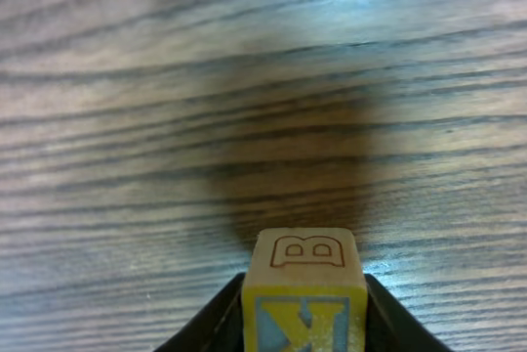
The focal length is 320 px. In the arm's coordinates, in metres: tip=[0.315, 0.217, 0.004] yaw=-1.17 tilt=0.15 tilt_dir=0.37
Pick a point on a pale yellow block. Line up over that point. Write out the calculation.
Pale yellow block: at (304, 287)
Where the gripper would land: (302, 291)
Gap right in the picture ≈ 0.000 m
Gap up in the picture ≈ 0.013 m
Picture right, in the arm's axes = (cos(yaw), sin(yaw)) = (cos(-1.17), sin(-1.17)) = (0.390, -0.921)
Picture up, in the arm's axes = (-sin(yaw), cos(yaw)) = (0.921, 0.390)
Move = gap right * picture right + gap up * picture up = 0.000 * (0.390, -0.921) + 0.013 * (0.921, 0.390) = (0.012, 0.005) m
Goal = tip + move = (0.315, 0.217) + (0.012, 0.005) = (0.327, 0.222) m
Length of the move = sqrt(0.012^2 + 0.005^2) = 0.013 m
Lined up before moving (within 0.02 m)? 0.013 < 0.02, so yes
